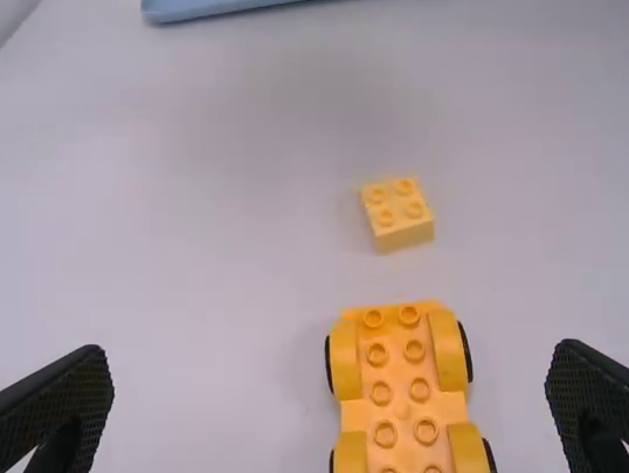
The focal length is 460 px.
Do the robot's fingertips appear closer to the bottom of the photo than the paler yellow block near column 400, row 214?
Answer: Yes.
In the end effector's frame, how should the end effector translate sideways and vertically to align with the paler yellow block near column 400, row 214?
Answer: Right by 3.8 centimetres / down by 4.2 centimetres.
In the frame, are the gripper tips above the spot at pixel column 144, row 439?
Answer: Yes.
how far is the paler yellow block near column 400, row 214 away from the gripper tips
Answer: 15.8 centimetres.
